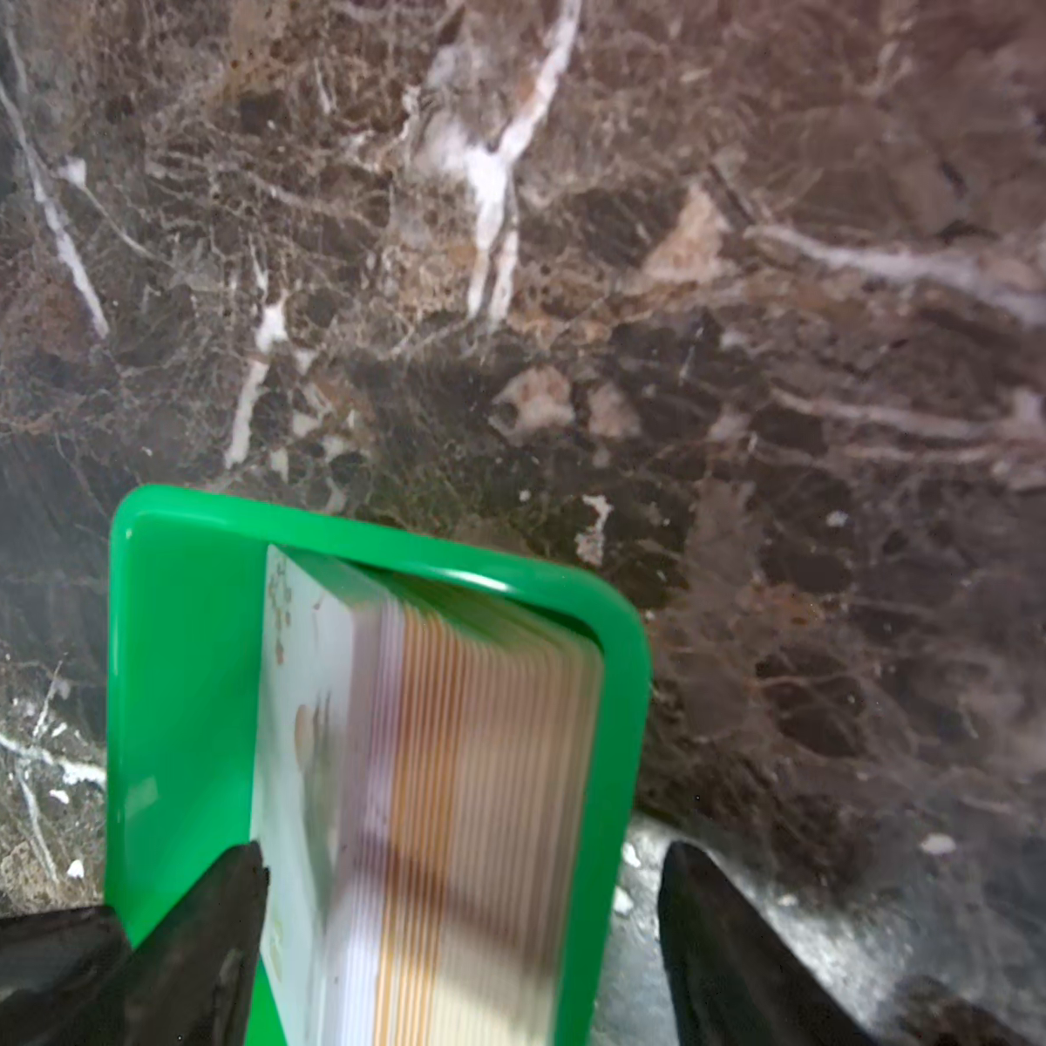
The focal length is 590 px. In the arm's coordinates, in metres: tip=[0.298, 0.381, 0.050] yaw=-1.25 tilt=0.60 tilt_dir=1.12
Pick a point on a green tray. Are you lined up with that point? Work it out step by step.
Green tray: pixel (180, 746)
Where the gripper would land, going straight down: (449, 879)
Gap right in the picture ≈ -0.061 m
Gap up in the picture ≈ 0.010 m
Picture right, in the arm's axes = (cos(yaw), sin(yaw)) = (cos(-1.25), sin(-1.25)) = (0.315, -0.949)
Picture up, in the arm's axes = (-sin(yaw), cos(yaw)) = (0.949, 0.315)
Move = gap right × picture right + gap up × picture up = -0.061 × (0.315, -0.949) + 0.010 × (0.949, 0.315) = (-0.010, 0.061) m
Goal = tip + move = (0.298, 0.381) + (-0.010, 0.061) = (0.288, 0.442) m
Distance to move = √((-0.010)² + 0.061²) = 0.062 m
Lined up (within 0.02 m)? 0.062 ≥ 0.02, so no
